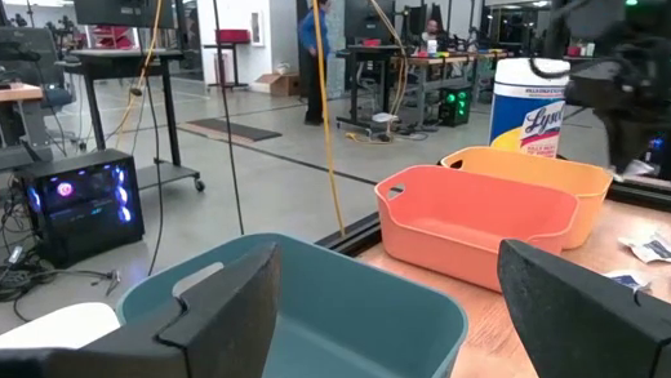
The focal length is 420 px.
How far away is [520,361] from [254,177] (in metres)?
2.61

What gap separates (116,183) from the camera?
193.1 cm

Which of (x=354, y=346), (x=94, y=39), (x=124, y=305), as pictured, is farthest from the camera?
(x=94, y=39)

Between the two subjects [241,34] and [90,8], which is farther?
[241,34]

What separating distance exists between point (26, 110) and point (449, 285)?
2.09 m

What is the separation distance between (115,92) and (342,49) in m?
2.05

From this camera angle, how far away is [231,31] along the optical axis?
16.718ft

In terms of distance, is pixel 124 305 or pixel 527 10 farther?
pixel 527 10

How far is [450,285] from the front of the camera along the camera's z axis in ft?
1.42

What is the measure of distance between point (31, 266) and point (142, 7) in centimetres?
134.2

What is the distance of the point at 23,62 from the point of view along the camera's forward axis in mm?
2088

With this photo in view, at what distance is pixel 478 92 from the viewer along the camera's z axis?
15.934ft

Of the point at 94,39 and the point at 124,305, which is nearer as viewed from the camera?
the point at 124,305

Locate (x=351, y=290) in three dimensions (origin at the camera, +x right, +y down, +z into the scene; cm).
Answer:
(1.3, 7.8, 32.3)

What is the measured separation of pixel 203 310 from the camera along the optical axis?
2.77 inches

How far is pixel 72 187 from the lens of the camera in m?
1.79

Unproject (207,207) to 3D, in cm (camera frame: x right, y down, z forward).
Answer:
(-73.0, 10.2, 240.7)

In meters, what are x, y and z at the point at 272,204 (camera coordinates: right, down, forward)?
(-0.358, 0.088, 2.422)

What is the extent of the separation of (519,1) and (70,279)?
16.303 feet

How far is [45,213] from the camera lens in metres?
1.74

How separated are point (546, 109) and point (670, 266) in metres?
0.26

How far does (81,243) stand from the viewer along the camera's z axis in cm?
187.0

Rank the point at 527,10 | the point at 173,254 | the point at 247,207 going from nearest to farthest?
1. the point at 173,254
2. the point at 247,207
3. the point at 527,10
